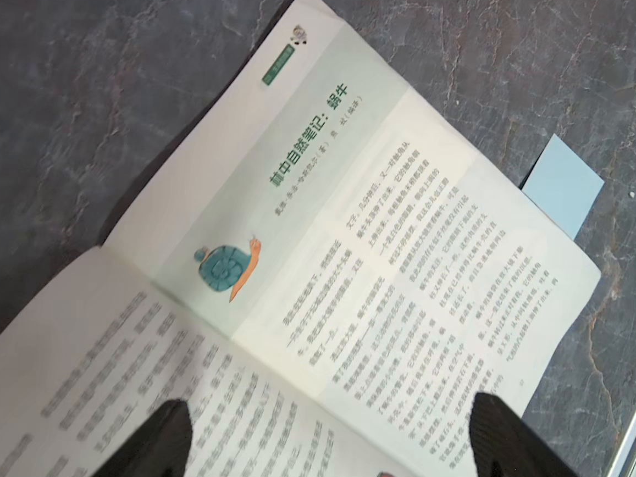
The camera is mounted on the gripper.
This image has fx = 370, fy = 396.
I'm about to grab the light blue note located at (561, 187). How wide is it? 5.2 centimetres.
